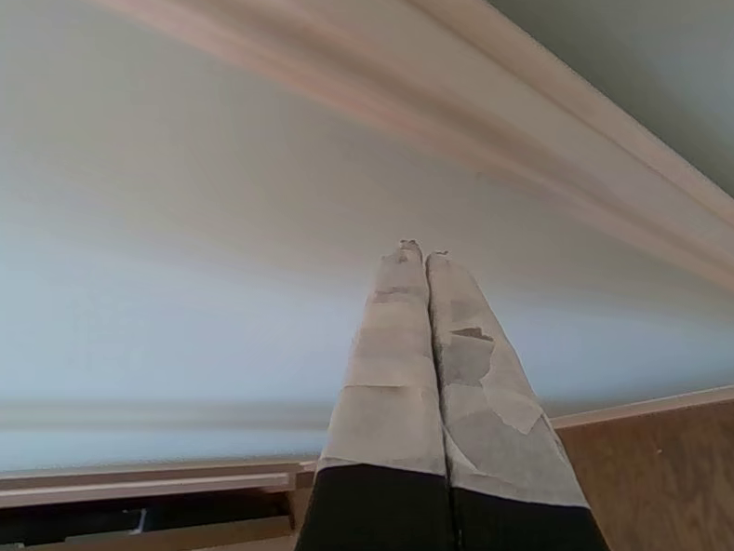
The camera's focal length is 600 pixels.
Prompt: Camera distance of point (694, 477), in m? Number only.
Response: 0.781

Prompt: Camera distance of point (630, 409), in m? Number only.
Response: 0.804

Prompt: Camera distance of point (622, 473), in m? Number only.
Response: 0.848

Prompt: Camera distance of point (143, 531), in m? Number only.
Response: 1.093

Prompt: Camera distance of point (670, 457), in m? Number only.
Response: 0.808

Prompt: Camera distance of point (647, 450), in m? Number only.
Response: 0.829

